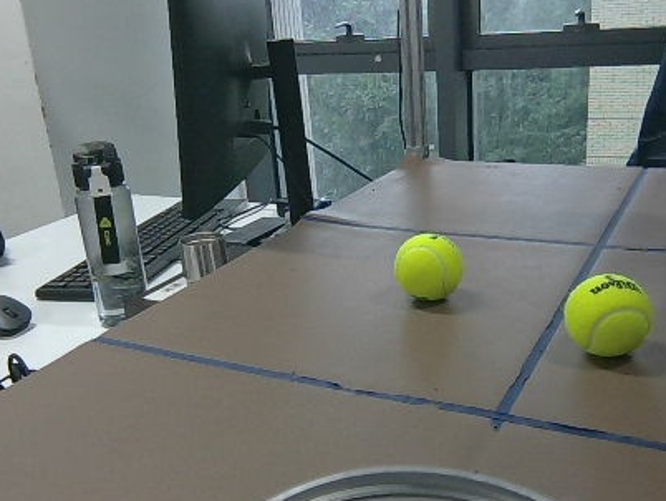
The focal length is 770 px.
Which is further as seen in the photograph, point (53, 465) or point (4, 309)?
point (4, 309)

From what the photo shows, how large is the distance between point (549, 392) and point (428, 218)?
49.5 centimetres

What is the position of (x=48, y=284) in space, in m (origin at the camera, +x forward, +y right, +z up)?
(1.172, -0.427, -0.052)

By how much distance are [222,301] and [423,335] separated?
237 millimetres

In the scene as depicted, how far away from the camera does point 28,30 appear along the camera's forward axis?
2.220 m

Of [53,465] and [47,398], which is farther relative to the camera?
[47,398]

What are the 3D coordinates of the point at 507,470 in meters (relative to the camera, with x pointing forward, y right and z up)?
(0.491, 0.113, -0.142)

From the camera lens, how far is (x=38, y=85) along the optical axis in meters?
2.255

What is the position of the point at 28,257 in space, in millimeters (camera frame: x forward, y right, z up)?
(1351, -525, -14)

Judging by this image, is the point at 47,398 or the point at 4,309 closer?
the point at 47,398

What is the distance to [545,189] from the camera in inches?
45.04

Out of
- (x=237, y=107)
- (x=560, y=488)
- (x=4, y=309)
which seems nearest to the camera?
(x=560, y=488)

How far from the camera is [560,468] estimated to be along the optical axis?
1.599 ft

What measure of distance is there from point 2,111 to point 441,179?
5.295ft

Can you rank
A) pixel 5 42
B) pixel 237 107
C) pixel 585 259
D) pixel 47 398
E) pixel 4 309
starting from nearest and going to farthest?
pixel 47 398 < pixel 585 259 < pixel 4 309 < pixel 237 107 < pixel 5 42

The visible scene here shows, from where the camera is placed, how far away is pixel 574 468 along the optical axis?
0.486 m

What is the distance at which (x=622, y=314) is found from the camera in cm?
59.2

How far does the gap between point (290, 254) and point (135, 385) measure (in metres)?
0.339

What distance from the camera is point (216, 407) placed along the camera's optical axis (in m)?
0.602

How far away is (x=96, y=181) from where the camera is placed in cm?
96.2

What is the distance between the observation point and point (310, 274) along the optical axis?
877mm

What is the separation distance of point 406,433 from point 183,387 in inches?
7.92

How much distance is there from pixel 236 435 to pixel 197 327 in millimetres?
215
